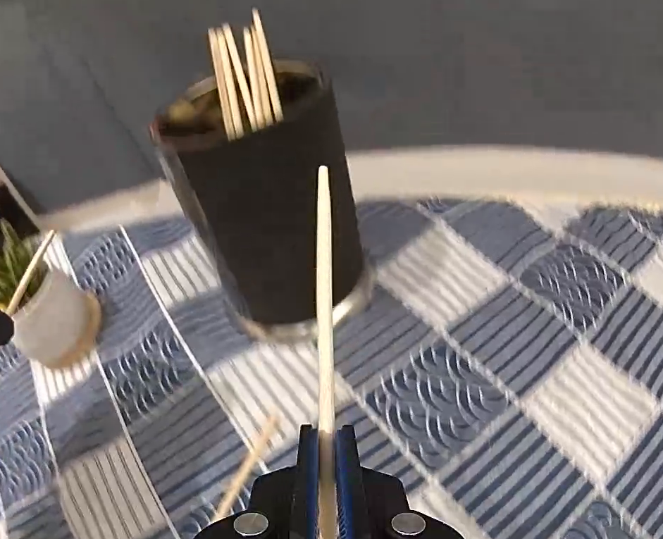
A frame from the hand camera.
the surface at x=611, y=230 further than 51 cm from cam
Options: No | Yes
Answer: No
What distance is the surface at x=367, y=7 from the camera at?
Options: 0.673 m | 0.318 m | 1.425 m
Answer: 0.318 m
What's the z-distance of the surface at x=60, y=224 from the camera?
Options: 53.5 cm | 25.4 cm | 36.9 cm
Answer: 53.5 cm
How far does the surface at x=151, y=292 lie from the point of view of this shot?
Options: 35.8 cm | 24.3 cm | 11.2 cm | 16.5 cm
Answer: 35.8 cm
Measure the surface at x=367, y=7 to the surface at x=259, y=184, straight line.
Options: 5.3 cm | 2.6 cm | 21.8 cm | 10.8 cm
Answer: 21.8 cm
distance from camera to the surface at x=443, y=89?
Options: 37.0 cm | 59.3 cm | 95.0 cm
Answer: 37.0 cm
